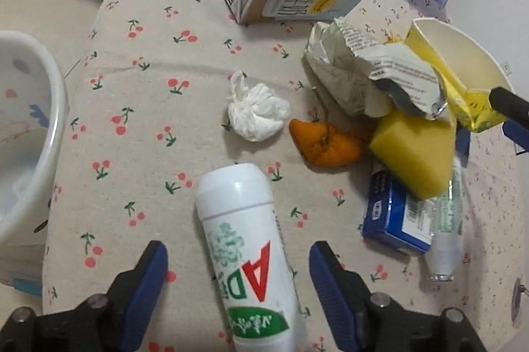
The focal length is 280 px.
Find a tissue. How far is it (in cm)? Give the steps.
Location: (257, 113)
Edge pixels: (229, 96), (281, 127)
Size in the image = √((281 - 229)² + (127 - 96)²) = 61 px
Actual size ≈ 3.6 cm
Depth = focal length · actual size / size in the image = 280 · 3.6 / 61 = 16.5 cm
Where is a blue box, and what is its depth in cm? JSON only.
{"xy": [399, 220], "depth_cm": 16.0}
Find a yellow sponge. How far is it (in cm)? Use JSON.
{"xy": [416, 147], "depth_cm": 14.0}
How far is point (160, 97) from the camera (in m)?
0.161
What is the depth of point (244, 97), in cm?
15.7
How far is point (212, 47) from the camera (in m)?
0.178
